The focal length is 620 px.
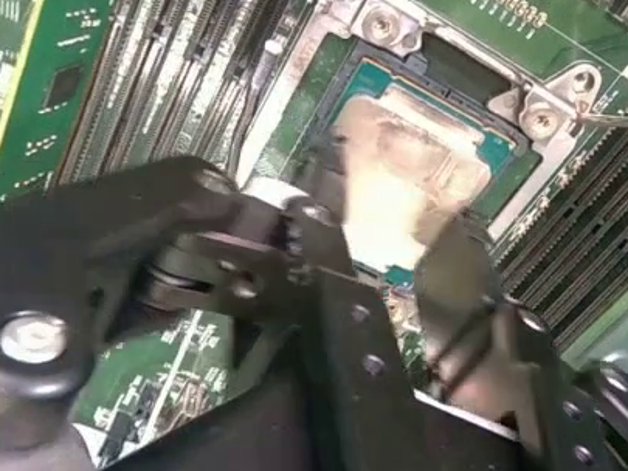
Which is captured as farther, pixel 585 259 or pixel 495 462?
pixel 585 259

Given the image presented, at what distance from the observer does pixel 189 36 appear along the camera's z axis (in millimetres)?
148

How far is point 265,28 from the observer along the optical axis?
0.480 feet

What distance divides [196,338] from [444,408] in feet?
0.420

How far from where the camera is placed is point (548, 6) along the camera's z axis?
0.461ft

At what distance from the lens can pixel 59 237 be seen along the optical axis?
79 mm

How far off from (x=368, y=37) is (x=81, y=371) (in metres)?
0.104

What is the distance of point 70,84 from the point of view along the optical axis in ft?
0.467

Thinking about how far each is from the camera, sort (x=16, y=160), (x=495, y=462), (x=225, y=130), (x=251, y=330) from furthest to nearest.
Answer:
(x=225, y=130) > (x=16, y=160) > (x=251, y=330) > (x=495, y=462)

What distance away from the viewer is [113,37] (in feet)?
0.484

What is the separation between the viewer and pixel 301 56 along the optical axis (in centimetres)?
14.9

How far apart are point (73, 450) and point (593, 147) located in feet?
0.467

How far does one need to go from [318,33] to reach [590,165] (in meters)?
0.079

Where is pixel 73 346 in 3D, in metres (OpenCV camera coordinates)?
(-0.025, 0.012, 0.066)

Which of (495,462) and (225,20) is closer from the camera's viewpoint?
(495,462)

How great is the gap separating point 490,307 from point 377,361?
0.170 feet

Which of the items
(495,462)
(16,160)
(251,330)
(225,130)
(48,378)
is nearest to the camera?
(48,378)

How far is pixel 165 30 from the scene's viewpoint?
14.7 cm

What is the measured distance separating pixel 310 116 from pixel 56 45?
59 millimetres

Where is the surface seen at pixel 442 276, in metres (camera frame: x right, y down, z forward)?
(0.032, 0.010, 0.149)

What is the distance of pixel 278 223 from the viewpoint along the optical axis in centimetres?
11.1

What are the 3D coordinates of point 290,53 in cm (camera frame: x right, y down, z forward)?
(-0.5, -4.4, 14.9)

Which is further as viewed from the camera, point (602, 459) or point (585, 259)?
point (585, 259)
